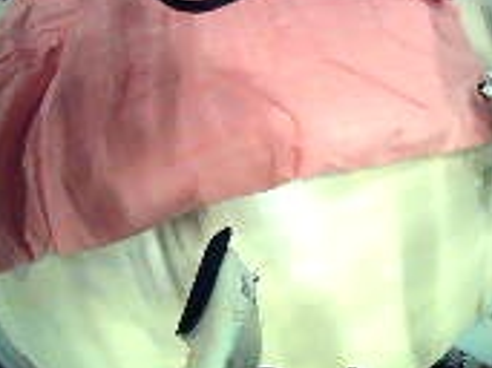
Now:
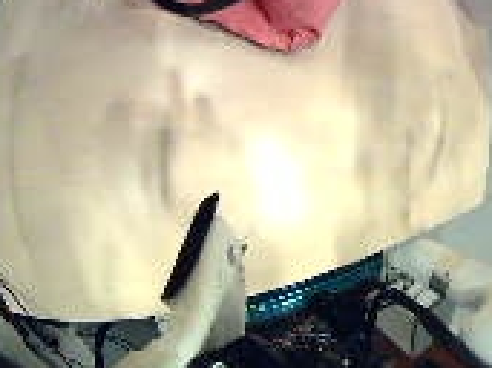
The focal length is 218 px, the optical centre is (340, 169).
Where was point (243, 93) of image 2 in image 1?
[291, 299]
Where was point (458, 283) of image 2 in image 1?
out of view
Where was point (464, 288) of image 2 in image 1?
out of view
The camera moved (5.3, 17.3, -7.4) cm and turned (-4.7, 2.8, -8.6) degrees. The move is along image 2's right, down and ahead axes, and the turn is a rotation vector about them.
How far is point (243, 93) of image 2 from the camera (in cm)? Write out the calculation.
Match in image 1: (291, 299)
Lens distortion: too large to triangulate
Estimated depth ≈ 23.4 cm
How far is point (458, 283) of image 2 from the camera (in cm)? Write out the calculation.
Match in image 1: out of view, so can't triangulate
Estimated depth ≈ 33.0 cm
